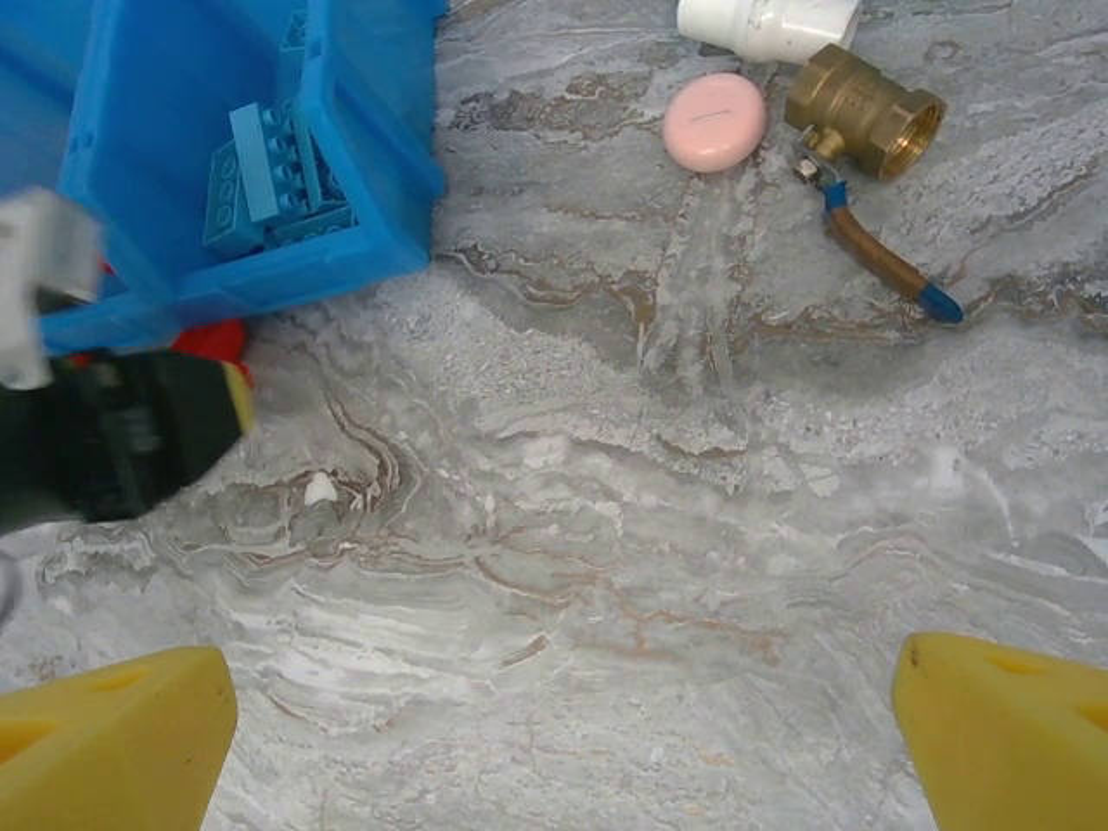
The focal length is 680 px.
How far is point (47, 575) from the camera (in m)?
0.431
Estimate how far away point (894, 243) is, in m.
0.293
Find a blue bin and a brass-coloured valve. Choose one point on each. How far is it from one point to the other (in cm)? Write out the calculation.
Blue bin: at (170, 64), depth: about 38.9 cm
Brass-coloured valve: at (863, 116), depth: about 27.9 cm
Difference in the image plane: about 36.1 cm
Depth difference = 38.9 - 27.9 = 11.0 cm
Straight-line distance = sqrt(difference in the image plane^2 + depth difference^2) = sqrt(36.1^2 + 11.0^2) = 37.7 cm
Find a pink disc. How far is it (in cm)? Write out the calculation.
Position in the image: (714, 128)
Edges: (663, 122), (766, 122)
Size in pixels = 766 - 663 = 103 px
True size: about 4.8 cm
Depth = focal length * true size / size in pixels = 680 * 4.8 / 103 = 31.7 cm
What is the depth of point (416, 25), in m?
0.401
